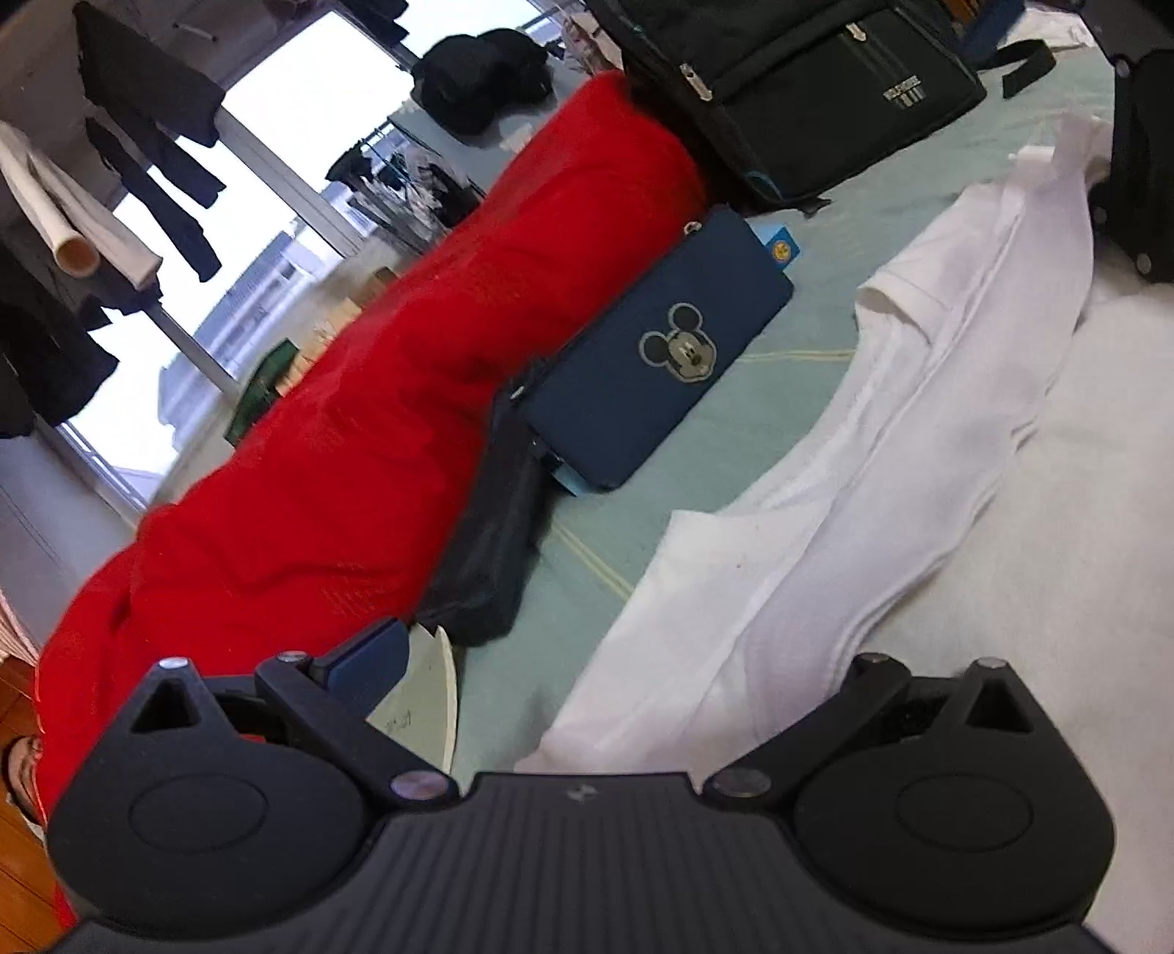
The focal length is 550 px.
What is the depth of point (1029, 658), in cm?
9.3
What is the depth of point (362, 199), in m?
1.500
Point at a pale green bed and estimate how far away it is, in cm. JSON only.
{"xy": [822, 257], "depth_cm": 33.1}
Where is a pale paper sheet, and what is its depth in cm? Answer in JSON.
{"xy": [419, 705], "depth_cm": 31.8}
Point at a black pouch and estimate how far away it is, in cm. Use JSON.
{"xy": [492, 544], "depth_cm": 32.4}
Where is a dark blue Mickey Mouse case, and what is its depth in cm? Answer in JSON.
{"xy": [661, 353], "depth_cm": 32.0}
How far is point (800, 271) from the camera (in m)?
0.345
